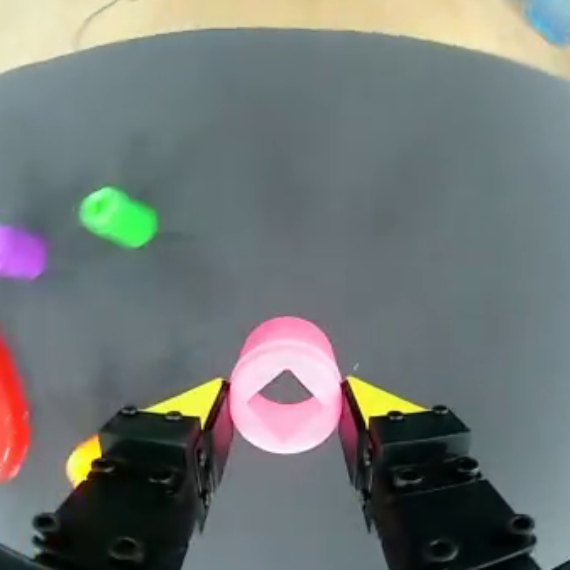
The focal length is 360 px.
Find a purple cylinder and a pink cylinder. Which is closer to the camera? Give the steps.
Purple cylinder: pixel (10, 252), depth: about 19.3 cm
Pink cylinder: pixel (286, 342), depth: about 10.7 cm
Comparison: 10.7 < 19.3
Closer: pink cylinder
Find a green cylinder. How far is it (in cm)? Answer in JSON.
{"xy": [112, 215], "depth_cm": 18.4}
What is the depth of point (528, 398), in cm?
21.5
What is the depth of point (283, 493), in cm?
21.0
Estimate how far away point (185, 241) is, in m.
0.23
